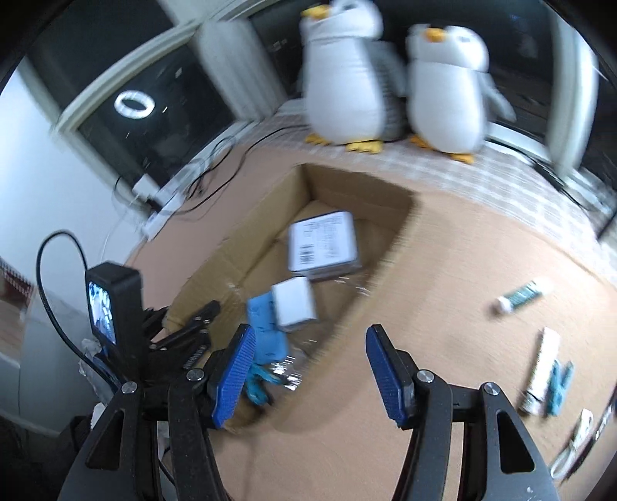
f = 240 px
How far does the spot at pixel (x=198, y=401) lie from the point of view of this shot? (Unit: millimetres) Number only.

62

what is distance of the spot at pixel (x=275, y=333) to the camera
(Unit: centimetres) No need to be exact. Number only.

23

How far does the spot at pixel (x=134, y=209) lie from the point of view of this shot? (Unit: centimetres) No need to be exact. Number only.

44

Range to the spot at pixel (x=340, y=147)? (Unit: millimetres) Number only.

383

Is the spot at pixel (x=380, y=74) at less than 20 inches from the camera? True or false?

True.

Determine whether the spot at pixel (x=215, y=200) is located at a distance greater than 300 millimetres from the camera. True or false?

True.

